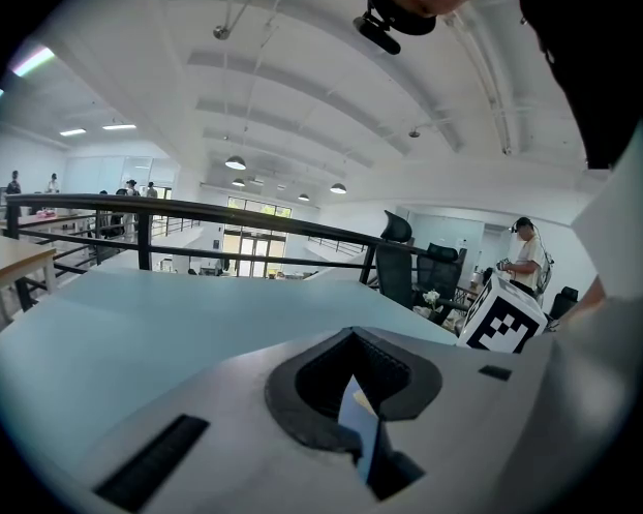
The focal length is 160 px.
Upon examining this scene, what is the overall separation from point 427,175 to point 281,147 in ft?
15.431

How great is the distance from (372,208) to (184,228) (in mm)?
6792

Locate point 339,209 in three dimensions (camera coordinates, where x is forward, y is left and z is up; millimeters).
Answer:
(6618, -804, 2090)

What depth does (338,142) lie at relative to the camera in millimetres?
4049

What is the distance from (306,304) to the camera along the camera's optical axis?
1.703 ft

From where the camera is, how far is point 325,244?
24.715 feet

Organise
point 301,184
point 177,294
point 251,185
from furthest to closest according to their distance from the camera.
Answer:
point 301,184
point 251,185
point 177,294

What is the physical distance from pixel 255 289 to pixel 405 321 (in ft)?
1.860

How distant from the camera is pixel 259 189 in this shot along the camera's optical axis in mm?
6306

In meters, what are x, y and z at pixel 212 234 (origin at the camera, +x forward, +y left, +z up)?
(6.426, 5.215, 1.055)

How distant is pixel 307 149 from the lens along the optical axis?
14.989 feet

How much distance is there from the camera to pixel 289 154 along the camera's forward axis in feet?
15.937

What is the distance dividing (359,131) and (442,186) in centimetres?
256.6

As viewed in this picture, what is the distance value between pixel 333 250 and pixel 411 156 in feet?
15.503

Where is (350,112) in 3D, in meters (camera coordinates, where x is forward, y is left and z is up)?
(2.644, -0.700, 3.209)

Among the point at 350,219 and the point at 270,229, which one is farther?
the point at 350,219

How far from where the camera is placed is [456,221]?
4.180m

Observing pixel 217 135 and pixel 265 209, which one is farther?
pixel 265 209

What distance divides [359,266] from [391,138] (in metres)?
4.109

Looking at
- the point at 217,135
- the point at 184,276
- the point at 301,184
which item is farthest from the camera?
the point at 301,184

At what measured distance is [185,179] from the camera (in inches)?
147.96

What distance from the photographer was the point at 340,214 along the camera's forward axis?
6545mm

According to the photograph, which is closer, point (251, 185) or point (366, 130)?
point (366, 130)
